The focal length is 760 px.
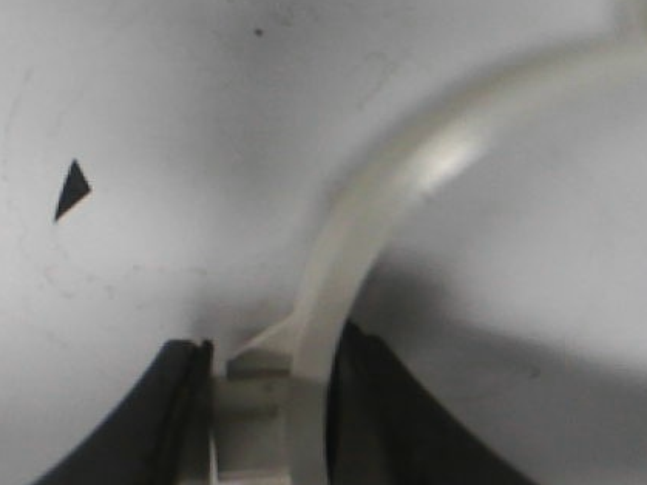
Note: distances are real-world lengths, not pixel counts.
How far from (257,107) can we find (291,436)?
0.054 metres

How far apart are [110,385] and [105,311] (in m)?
0.013

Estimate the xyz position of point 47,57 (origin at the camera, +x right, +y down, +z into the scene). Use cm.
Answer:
(-4.4, -3.0, 11.9)

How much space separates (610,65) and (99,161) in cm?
8.4

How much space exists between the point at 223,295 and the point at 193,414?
0.099 ft

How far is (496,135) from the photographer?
126 millimetres

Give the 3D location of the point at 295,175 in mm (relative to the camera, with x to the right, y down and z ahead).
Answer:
(-5, -11, 126)

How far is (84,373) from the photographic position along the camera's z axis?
0.429 feet

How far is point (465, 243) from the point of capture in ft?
0.428

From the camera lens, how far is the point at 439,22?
0.122 m

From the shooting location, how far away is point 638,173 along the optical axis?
130mm

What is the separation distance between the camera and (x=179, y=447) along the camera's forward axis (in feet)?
0.295

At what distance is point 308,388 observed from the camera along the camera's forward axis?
0.124 metres

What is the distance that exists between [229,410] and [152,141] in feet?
0.150

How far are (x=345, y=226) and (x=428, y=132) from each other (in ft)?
0.068

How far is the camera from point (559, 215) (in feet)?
0.428

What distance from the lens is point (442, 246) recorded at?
130 millimetres

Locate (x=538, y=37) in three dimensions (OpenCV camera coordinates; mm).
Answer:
(34, -33, 124)
